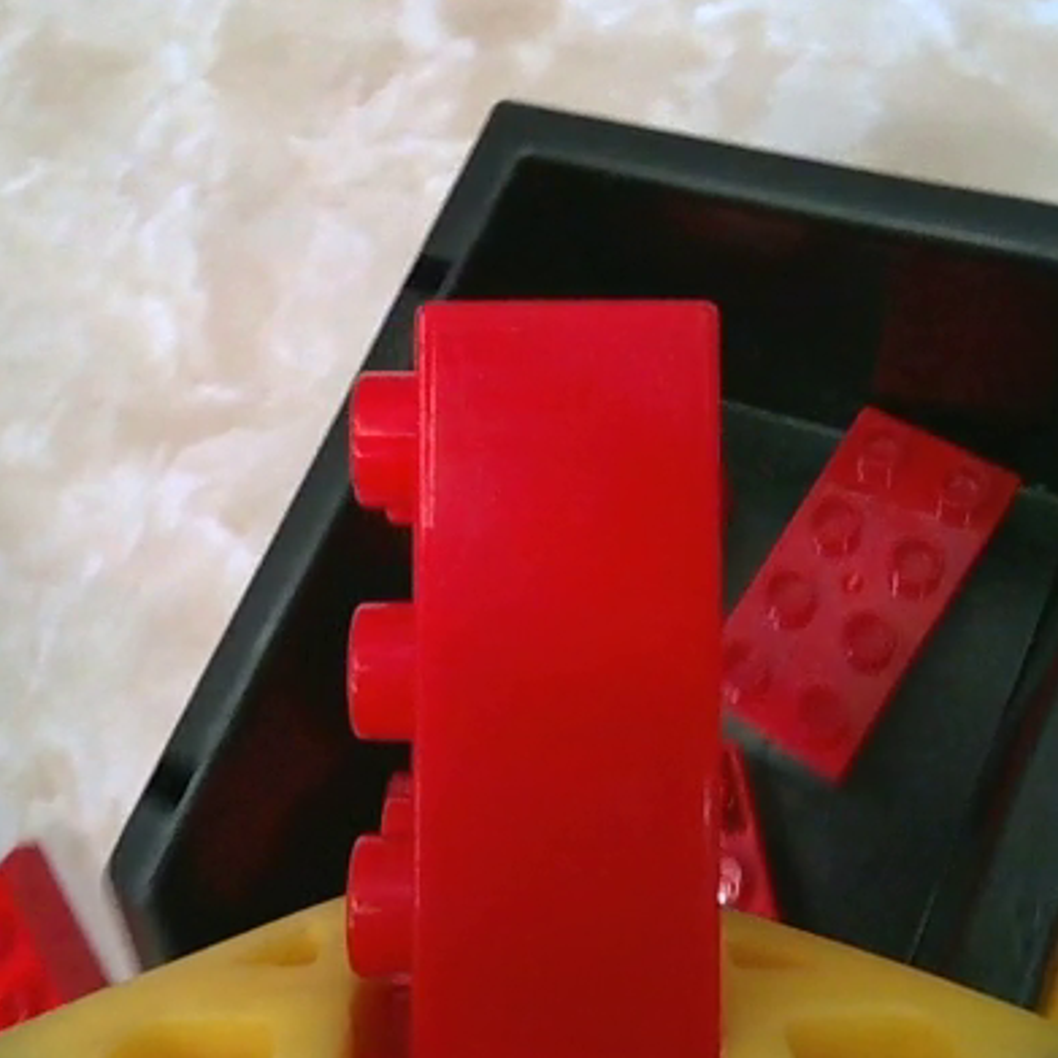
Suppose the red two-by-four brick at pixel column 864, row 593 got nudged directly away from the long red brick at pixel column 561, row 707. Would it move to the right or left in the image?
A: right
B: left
A: right
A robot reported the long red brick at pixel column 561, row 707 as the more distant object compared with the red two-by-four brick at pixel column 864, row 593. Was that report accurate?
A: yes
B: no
B: no
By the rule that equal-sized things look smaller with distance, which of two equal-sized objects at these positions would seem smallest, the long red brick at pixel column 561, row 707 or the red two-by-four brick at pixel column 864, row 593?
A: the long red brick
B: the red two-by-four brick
B: the red two-by-four brick
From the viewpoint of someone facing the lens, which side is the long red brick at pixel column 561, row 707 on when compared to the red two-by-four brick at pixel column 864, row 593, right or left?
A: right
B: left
A: right
